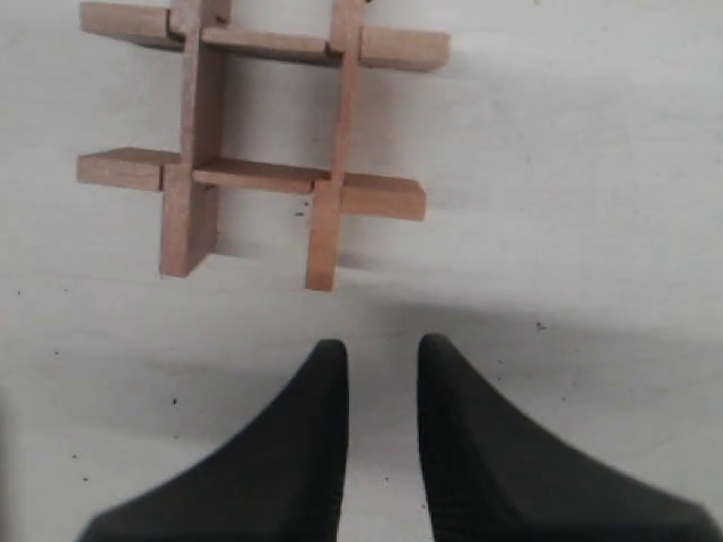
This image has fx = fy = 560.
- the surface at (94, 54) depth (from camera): 14 centimeters.
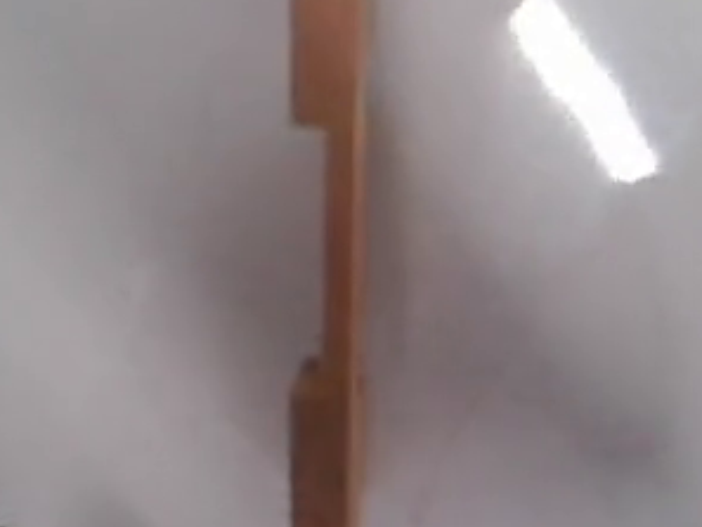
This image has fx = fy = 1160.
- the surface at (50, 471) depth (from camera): 15 centimeters.
